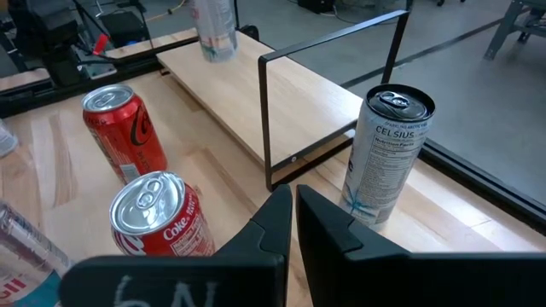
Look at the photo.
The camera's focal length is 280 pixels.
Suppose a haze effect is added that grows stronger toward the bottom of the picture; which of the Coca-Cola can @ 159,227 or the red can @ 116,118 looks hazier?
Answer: the Coca-Cola can
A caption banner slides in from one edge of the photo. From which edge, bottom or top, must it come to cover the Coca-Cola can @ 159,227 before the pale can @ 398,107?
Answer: bottom
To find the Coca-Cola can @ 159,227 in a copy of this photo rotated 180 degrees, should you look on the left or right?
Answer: right
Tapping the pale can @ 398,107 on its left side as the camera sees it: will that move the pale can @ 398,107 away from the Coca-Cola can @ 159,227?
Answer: yes
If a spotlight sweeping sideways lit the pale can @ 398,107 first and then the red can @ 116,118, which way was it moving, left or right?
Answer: left
